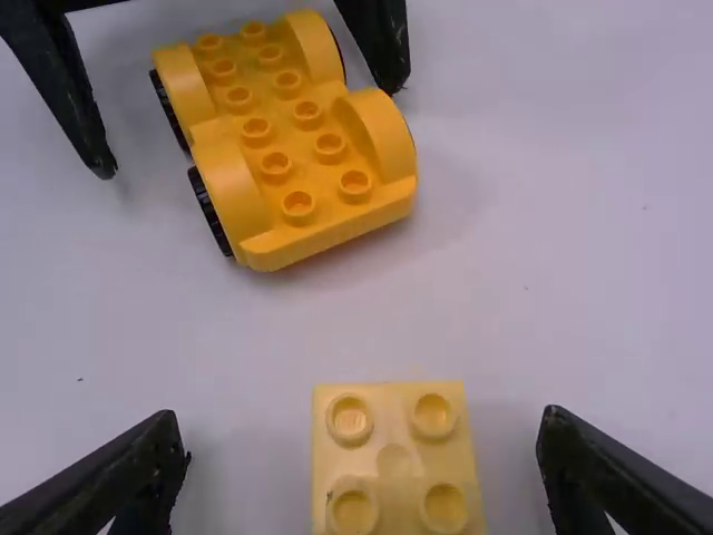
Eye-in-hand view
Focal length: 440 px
Distance of the four-stud block located at x=399, y=469 relative to the spot at pixel x=640, y=29 (millimeters)?
219
Figure out whether the spot at pixel x=640, y=29 or the four-stud block located at x=399, y=469 is nearer the camera.
four-stud block located at x=399, y=469
Could you tell me how far apart the spot at pixel x=652, y=268 and the spot at pixel x=526, y=157 really are (millimeters)?
54
Which of the spot at pixel x=679, y=289 or the spot at pixel x=531, y=58 is the shorter distance from the camera?
spot at pixel x=679, y=289
